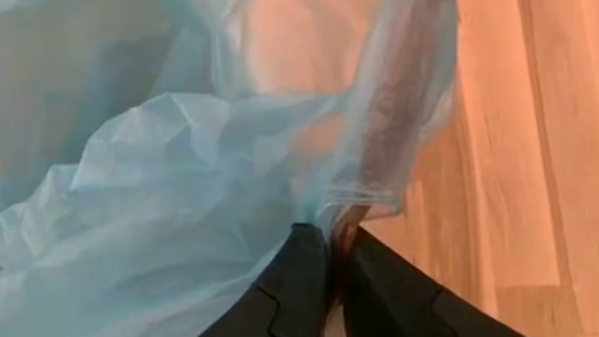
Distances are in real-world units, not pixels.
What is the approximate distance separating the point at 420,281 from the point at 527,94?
346mm

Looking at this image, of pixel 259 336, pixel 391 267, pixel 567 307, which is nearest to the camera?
pixel 259 336

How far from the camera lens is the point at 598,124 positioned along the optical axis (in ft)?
1.19

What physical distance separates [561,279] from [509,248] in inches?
1.54

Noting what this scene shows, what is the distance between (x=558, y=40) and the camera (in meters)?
0.38

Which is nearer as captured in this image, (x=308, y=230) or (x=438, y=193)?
(x=308, y=230)

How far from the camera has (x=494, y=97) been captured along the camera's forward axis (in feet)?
1.26

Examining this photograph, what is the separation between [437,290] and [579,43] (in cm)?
37.4

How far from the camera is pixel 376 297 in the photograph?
76mm

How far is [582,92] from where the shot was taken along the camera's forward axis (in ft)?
1.21

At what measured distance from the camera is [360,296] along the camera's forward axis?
0.282 ft

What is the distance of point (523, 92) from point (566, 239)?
0.371 ft

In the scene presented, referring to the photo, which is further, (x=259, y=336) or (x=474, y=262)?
(x=474, y=262)

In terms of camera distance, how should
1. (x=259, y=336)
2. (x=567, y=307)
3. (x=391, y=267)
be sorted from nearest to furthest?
(x=259, y=336)
(x=391, y=267)
(x=567, y=307)

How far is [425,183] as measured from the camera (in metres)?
0.38

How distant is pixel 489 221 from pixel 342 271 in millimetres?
301

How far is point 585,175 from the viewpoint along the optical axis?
1.174 feet

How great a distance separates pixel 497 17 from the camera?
395mm

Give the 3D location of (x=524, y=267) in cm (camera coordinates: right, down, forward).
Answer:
(16.1, 7.1, 35.6)

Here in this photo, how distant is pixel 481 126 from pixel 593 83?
85 millimetres

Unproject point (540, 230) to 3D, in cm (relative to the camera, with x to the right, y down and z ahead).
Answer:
(17.3, 4.5, 35.8)

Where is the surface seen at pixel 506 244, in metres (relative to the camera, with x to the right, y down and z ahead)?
(0.150, 0.055, 0.362)

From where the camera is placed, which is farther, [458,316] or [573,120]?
[573,120]
